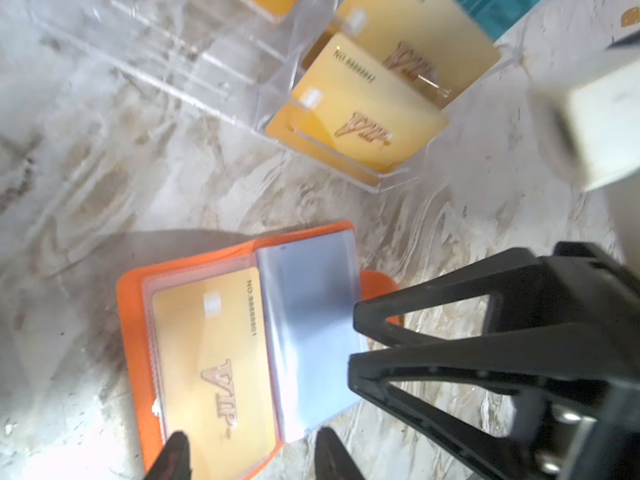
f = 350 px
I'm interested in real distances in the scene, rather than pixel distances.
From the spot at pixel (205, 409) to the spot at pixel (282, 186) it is 11.2 cm.
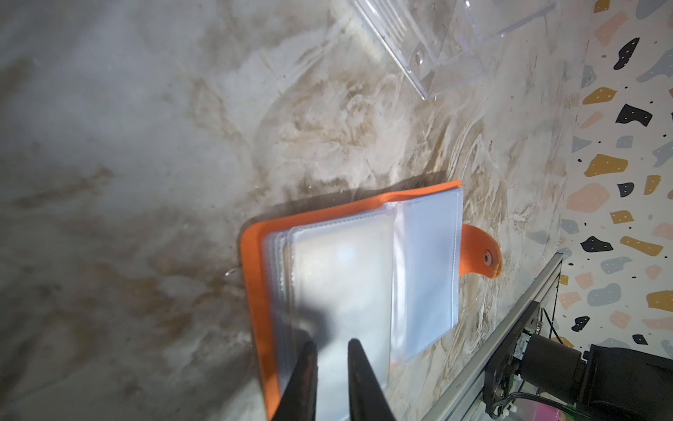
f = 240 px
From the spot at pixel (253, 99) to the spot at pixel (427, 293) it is 13.9 cm.
